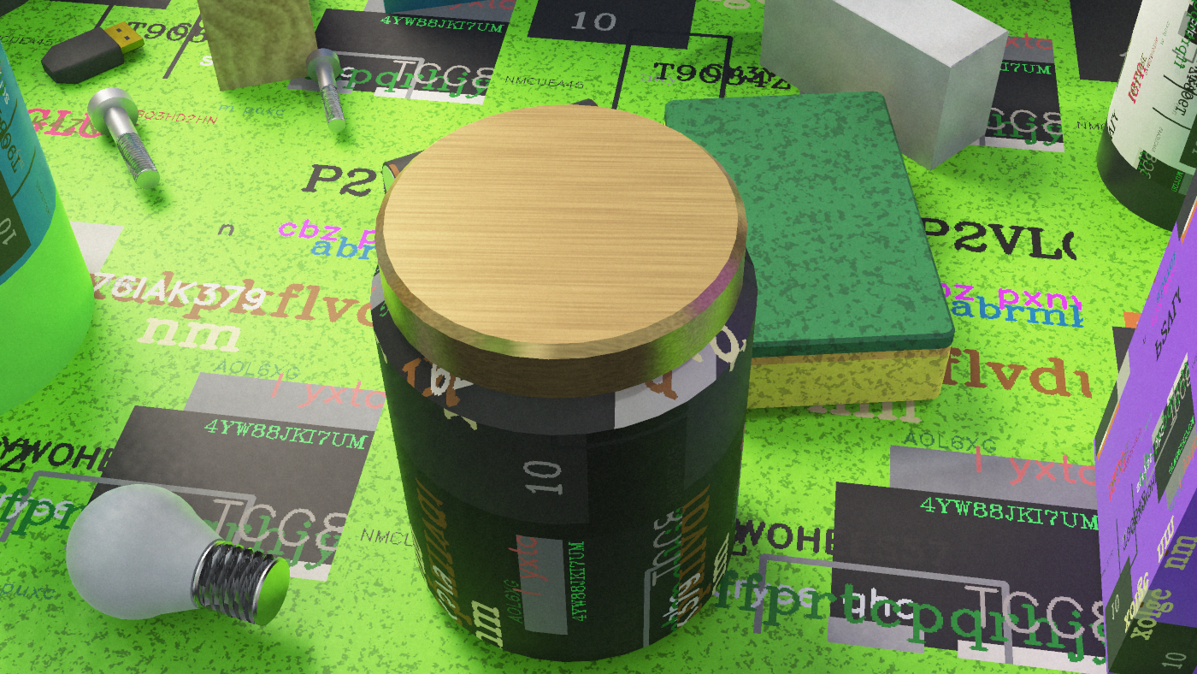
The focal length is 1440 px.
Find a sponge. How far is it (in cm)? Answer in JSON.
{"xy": [828, 248], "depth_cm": 39.9}
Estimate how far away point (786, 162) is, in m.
0.424
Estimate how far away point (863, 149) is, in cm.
42.8
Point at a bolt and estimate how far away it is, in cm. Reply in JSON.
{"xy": [326, 76], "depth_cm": 48.7}
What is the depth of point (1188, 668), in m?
0.329
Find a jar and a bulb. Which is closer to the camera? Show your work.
Jar: at (567, 375), depth ≈ 26.7 cm
Bulb: at (167, 561), depth ≈ 33.3 cm
Depths: 26.7 < 33.3
Closer: jar
